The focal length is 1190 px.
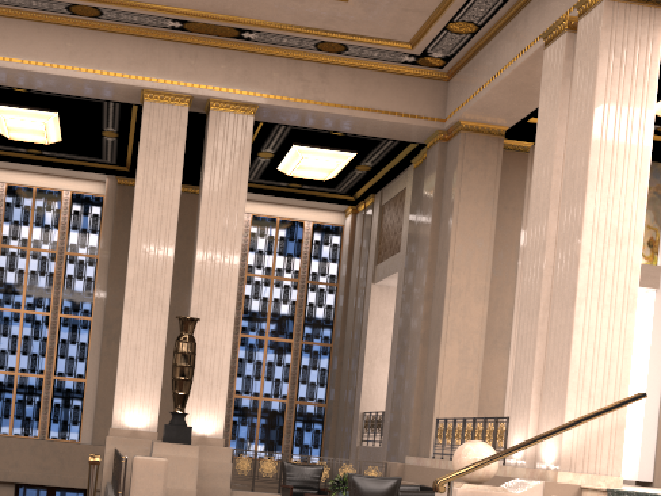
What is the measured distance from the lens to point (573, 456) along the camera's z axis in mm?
12727

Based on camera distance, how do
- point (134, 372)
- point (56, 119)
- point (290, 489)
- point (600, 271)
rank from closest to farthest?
1. point (600, 271)
2. point (290, 489)
3. point (134, 372)
4. point (56, 119)

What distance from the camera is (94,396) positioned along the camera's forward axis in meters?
24.7

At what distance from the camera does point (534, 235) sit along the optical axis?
14556mm

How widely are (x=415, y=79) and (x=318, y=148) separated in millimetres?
2973

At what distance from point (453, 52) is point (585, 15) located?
4.90 metres

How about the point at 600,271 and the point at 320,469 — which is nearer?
the point at 600,271

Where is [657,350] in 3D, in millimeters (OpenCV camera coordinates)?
(5429, 1714, 20052)

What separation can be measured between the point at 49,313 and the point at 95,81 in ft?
26.3

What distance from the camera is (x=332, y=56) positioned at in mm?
19401

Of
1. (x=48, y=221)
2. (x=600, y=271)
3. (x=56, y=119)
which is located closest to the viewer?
(x=600, y=271)

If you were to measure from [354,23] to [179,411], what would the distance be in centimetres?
621

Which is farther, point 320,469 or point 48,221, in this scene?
point 48,221

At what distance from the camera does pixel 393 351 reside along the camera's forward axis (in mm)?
21608

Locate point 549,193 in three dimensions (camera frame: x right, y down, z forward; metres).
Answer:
(2.54, -0.61, 14.28)

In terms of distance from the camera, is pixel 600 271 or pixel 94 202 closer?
pixel 600 271

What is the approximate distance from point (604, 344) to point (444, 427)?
16.8 ft

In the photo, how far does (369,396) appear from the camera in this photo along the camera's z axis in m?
23.8

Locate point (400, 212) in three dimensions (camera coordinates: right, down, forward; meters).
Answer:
(1.30, -0.64, 22.83)

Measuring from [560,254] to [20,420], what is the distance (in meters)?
14.9

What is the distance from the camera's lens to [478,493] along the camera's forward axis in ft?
40.8

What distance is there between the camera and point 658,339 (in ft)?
65.9

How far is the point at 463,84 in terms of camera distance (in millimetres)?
18862
